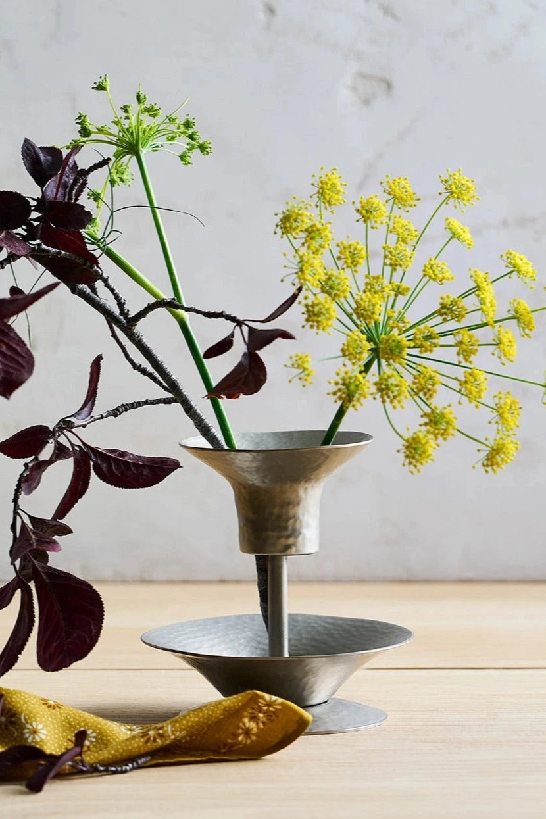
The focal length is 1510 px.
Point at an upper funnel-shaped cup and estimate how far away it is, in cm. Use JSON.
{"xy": [279, 484], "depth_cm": 80.8}
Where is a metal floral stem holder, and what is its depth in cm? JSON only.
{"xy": [282, 535], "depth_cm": 81.7}
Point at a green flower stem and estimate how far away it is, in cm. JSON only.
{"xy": [181, 314], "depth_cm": 84.5}
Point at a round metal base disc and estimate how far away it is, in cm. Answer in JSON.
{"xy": [342, 716], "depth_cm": 85.5}
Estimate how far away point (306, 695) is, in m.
0.83
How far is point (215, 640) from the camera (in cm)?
88.1
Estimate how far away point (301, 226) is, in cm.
78.5
